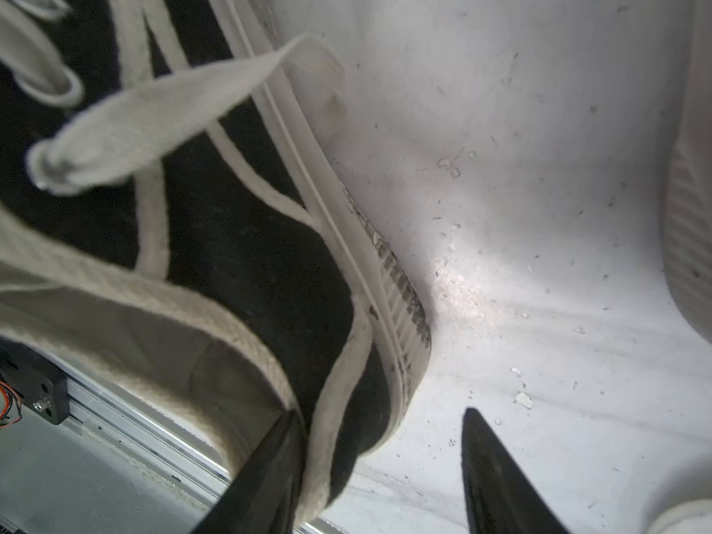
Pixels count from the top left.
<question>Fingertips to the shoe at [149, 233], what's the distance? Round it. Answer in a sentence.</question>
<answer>The gap from the gripper tips to the shoe at [149, 233] is around 3 inches.</answer>
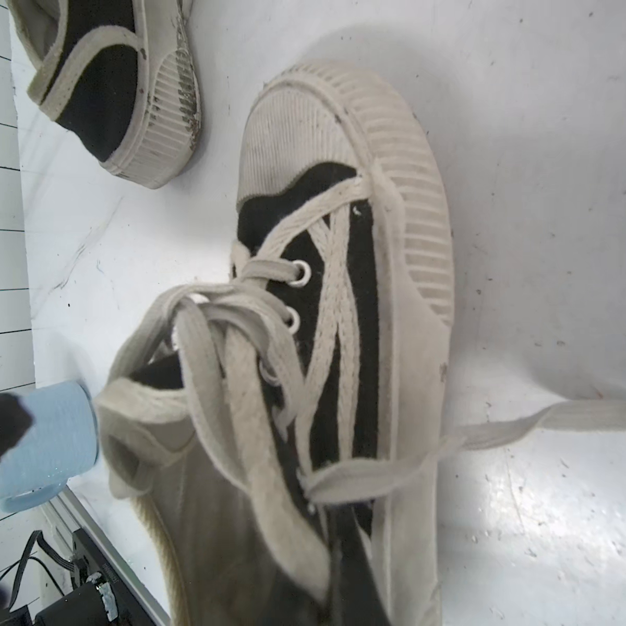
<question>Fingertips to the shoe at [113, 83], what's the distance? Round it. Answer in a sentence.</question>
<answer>The gap from the gripper tips to the shoe at [113, 83] is around 9 inches.</answer>
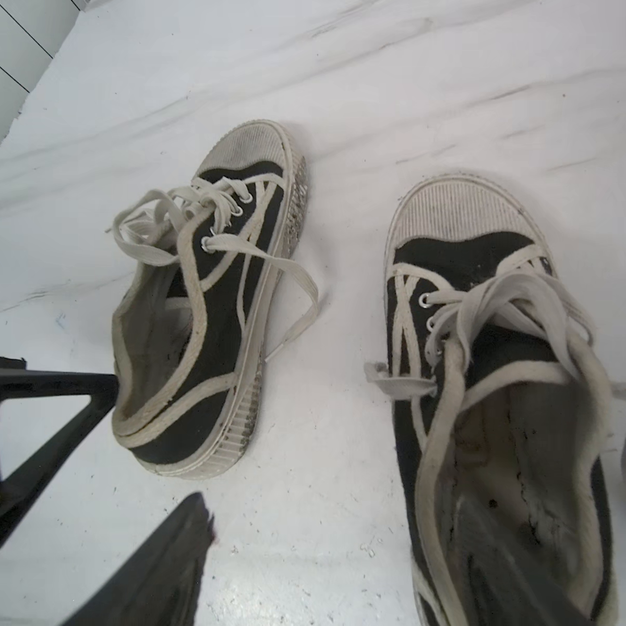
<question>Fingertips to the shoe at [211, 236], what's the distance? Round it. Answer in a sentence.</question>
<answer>The gap from the gripper tips to the shoe at [211, 236] is around 7 inches.</answer>
